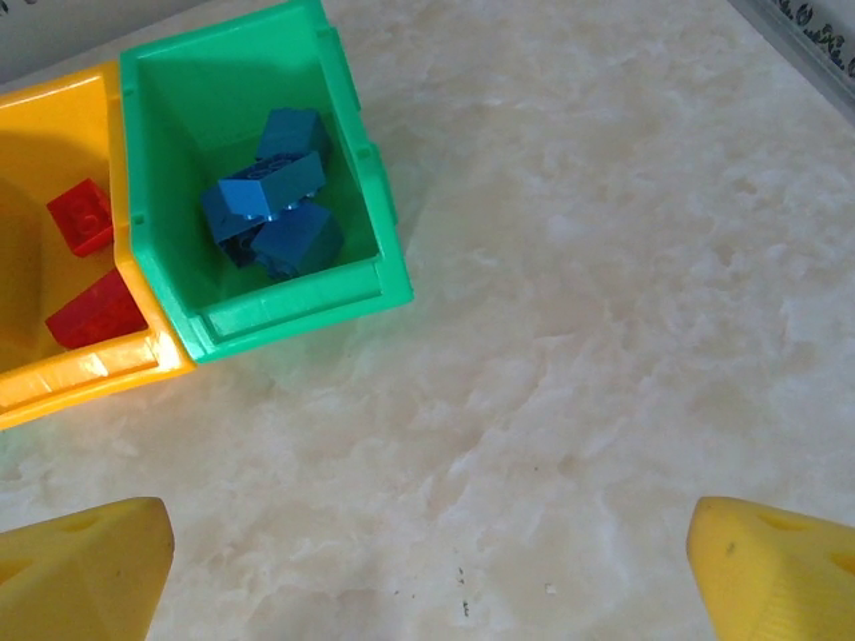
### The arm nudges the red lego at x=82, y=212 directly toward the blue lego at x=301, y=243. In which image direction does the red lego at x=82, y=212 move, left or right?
Right.

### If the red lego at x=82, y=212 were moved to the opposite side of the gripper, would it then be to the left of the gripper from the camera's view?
No.

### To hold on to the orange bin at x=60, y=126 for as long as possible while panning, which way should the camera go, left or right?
Left.

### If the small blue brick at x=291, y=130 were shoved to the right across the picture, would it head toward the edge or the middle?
The middle.

